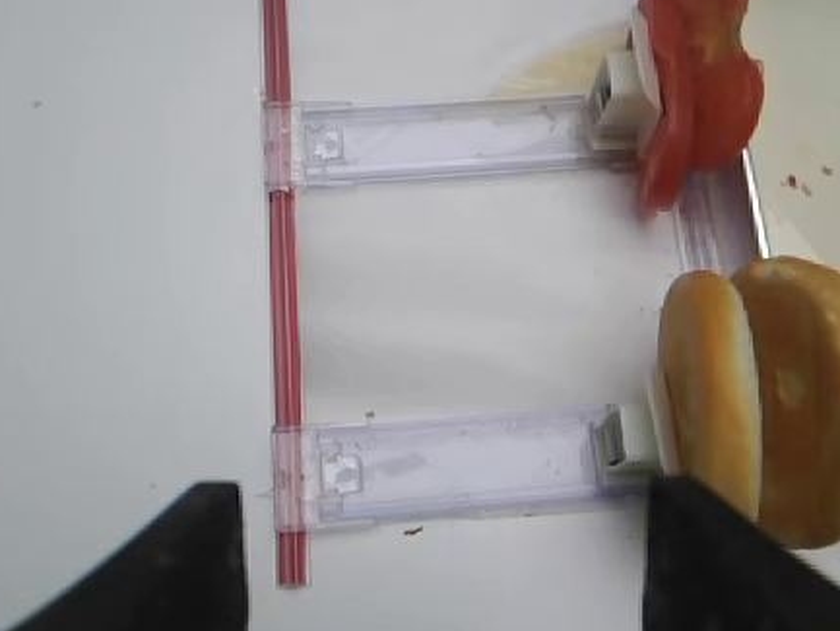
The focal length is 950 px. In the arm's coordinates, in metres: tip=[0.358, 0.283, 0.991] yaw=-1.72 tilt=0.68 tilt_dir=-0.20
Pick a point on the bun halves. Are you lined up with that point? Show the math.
Bun halves: at (778, 402)
Where the gripper would land, going straight down: (417, 595)
Error right in the picture ≈ 0.115 m
Error up in the picture ≈ 0.057 m
Picture right, in the arm's axes = (cos(yaw), sin(yaw)) = (cos(-1.72), sin(-1.72)) = (-0.149, -0.989)
Picture up, in the arm's axes = (-sin(yaw), cos(yaw)) = (0.989, -0.149)
Move = error right · picture right + error up · picture up = 0.115 · (-0.149, -0.989) + 0.057 · (0.989, -0.149) = (0.039, -0.122) m
Goal = tip + move = (0.358, 0.283) + (0.039, -0.122) = (0.397, 0.161) m
Distance to move = √(0.039² + (-0.122)²) = 0.128 m
Lined up (within 0.02 m)? 0.128 ≥ 0.02, so no
